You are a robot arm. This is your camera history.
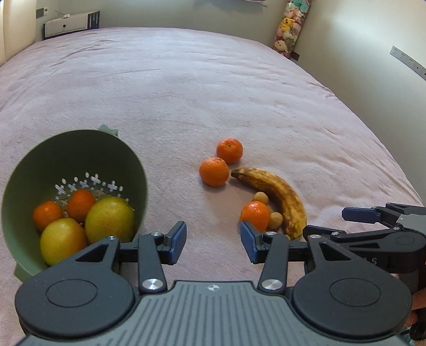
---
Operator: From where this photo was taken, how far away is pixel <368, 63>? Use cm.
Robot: 118.6cm
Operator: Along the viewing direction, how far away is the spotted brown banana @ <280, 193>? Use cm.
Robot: 29.8cm
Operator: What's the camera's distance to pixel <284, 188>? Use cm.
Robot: 30.1cm
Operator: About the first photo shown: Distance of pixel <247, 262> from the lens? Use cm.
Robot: 24.7cm
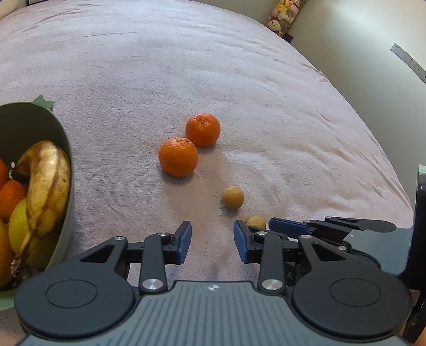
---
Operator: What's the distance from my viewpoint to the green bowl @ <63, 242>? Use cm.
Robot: 10.6cm
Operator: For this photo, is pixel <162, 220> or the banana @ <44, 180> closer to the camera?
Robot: the banana @ <44, 180>
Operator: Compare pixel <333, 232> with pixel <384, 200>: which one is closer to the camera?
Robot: pixel <333, 232>
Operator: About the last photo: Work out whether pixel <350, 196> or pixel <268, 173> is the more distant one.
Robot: pixel <350, 196>
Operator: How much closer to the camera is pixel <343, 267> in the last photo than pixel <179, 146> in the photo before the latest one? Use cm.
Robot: 29.9cm
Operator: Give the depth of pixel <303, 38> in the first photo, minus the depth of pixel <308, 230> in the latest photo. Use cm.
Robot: 163.6cm
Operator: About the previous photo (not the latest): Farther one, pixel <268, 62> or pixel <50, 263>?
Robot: pixel <268, 62>
